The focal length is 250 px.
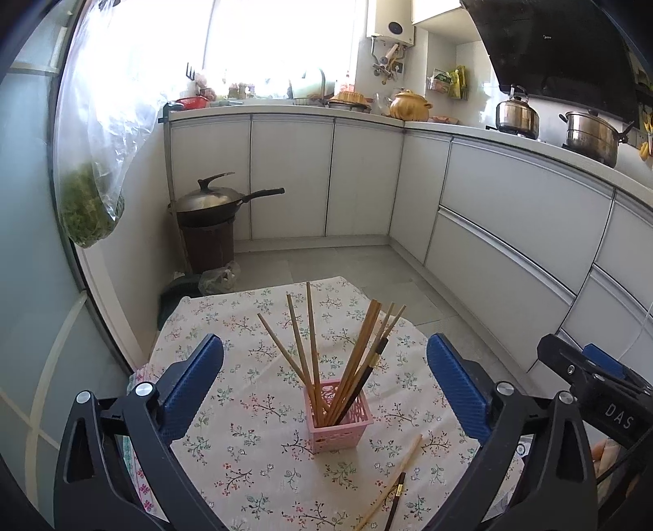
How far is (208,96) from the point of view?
125.6 centimetres

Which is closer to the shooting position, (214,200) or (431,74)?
(214,200)

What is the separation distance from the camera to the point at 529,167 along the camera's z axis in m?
0.56

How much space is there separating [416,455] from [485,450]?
366 mm

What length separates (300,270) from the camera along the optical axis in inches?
49.40

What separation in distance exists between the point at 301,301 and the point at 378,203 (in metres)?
0.98

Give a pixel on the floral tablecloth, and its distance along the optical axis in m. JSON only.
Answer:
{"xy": [245, 458], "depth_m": 0.276}

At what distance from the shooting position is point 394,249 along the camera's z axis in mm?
1525

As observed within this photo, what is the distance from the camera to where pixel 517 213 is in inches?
25.47

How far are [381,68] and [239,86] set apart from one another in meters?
1.02

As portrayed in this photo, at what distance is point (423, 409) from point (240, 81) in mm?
1932

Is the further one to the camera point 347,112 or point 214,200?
point 347,112

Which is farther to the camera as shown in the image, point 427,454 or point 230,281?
point 230,281

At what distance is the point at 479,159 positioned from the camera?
765mm

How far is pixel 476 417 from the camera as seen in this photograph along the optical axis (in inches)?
2.45

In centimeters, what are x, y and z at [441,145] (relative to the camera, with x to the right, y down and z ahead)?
(51.7, -55.0, 95.8)

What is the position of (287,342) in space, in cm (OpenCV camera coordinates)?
(-8.0, 15.2, 48.7)

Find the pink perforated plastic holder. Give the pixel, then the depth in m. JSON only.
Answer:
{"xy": [338, 416], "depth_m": 0.303}

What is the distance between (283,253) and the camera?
1.39m
